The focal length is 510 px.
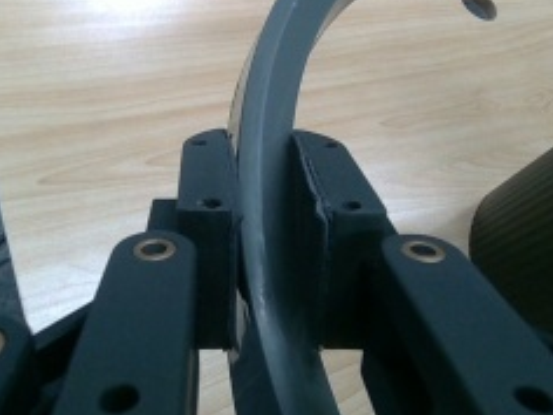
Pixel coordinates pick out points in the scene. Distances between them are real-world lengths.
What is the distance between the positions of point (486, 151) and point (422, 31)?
0.488ft

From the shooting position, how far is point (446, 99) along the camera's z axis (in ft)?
1.689

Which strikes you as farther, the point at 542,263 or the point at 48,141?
the point at 542,263

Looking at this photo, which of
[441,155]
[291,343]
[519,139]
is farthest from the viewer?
[519,139]

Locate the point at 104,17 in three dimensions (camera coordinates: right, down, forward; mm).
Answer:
(-144, -158, 406)

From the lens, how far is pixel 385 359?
80mm

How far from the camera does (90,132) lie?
1.173 feet

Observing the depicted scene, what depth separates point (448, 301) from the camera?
0.219 ft

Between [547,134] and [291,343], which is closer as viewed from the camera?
[291,343]

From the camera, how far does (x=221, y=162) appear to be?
94 millimetres

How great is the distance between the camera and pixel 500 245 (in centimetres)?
40.8

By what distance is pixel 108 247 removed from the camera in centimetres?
32.7

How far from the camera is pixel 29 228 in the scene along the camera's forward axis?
0.313 meters

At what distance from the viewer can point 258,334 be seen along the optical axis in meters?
0.085

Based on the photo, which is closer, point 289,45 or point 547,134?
point 289,45

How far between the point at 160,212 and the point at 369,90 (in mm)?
422

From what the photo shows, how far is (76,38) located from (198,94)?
0.107 metres

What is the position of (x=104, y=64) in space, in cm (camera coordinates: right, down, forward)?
(-13.6, -11.3, 38.7)

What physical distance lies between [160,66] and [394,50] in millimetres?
246

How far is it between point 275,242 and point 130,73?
1.116ft

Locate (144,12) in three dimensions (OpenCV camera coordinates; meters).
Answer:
(-0.115, -0.168, 0.424)

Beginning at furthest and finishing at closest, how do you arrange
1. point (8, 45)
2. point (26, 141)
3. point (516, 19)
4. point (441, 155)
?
1. point (516, 19)
2. point (441, 155)
3. point (8, 45)
4. point (26, 141)

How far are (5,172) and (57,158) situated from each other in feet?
0.114
